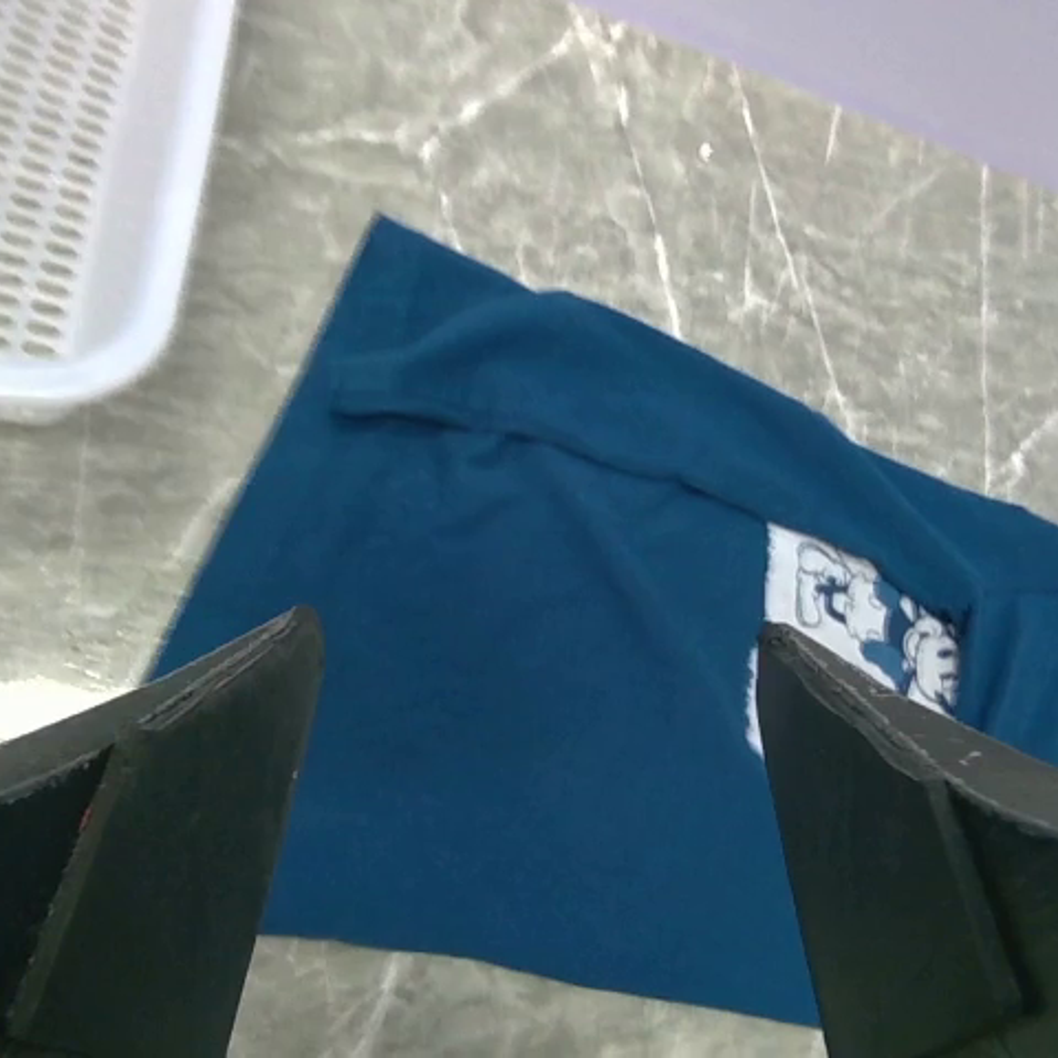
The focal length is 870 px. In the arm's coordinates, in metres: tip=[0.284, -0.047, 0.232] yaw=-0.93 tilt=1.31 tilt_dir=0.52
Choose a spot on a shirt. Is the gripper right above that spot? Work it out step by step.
Shirt: pixel (596, 574)
Going straight down, the gripper lands at: (321, 776)
Offset right in the image: about 0.115 m
Offset up in the image: about 0.101 m
Image right, in the arm's axes = (cos(yaw), sin(yaw)) = (cos(-0.93), sin(-0.93)) = (0.598, -0.802)
Image up, in the arm's axes = (-sin(yaw), cos(yaw)) = (0.802, 0.598)
Move = offset right * image right + offset up * image up = 0.115 * (0.598, -0.802) + 0.101 * (0.802, 0.598) = (0.150, -0.032) m
Goal = tip + move = (0.284, -0.047) + (0.150, -0.032) = (0.434, -0.079) m
Distance to move = sqrt(0.150^2 + (-0.032)^2) = 0.153 m
Lined up (within 0.02 m)? 0.153 >= 0.02, so no
